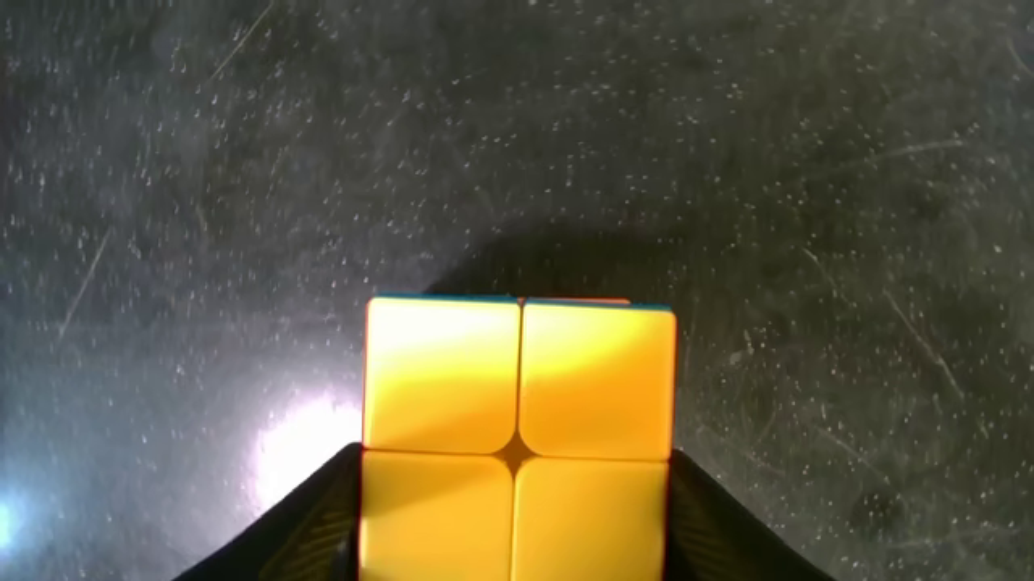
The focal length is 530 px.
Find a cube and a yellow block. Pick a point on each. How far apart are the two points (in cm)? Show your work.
Cube: pixel (598, 347), depth ≈ 8.6 cm
Yellow block: pixel (437, 518), depth ≈ 8.3 cm
Difference in the image plane ≈ 3.7 cm
Depth difference = 8.6 − 8.3 = 0.3 cm
Total distance = √(difference in the image plane² + depth difference²) = √(3.7² + 0.3²) = 3.7 cm
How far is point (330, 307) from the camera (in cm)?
13.3
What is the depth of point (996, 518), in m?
0.134
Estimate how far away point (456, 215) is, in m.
0.134
